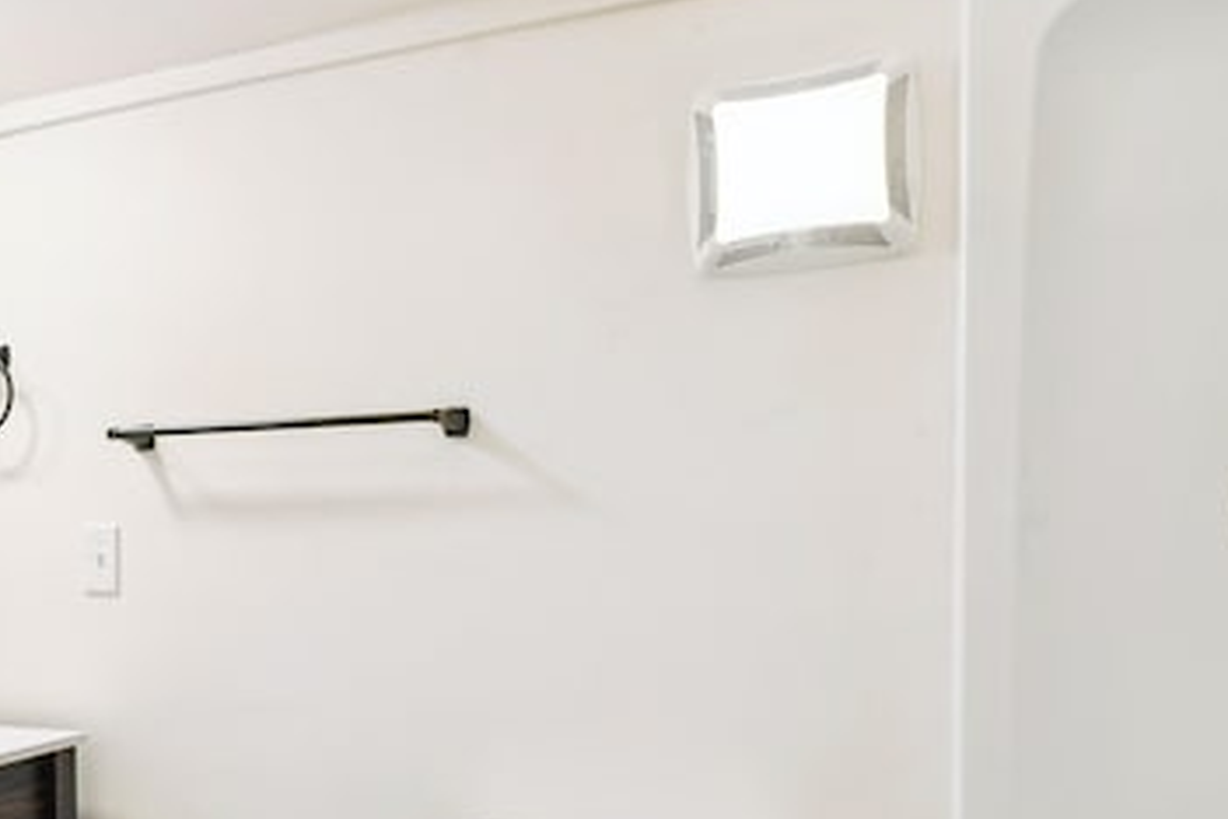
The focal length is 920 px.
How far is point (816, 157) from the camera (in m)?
1.272
